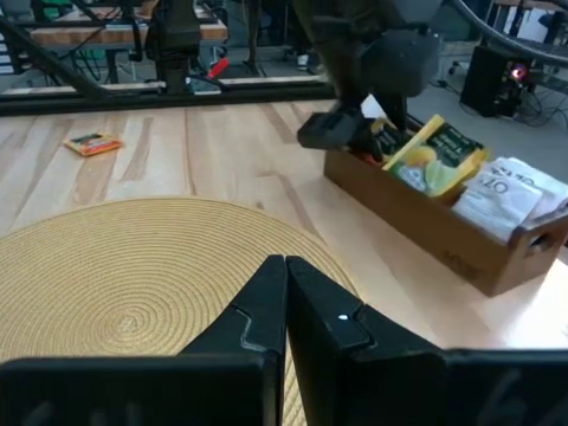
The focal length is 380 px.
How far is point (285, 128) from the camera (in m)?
0.631
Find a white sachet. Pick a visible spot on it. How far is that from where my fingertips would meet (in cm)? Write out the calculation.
Where the fingertips would meet: at (292, 277), depth ≈ 10.9 cm
White sachet: at (497, 201), depth ≈ 28.0 cm
Ahead = object depth − fingertip depth = 28.0 − 10.9 = 17.1 cm
Right of the fingertips ≈ 16.8 cm
Down from the fingertips ≈ -2.6 cm
Distance = √(ahead² + right² + down²) = √(17.1² + 16.8² + (-2.6)²) = 24.1 cm
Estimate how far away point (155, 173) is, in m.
0.491
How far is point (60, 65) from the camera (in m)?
0.654
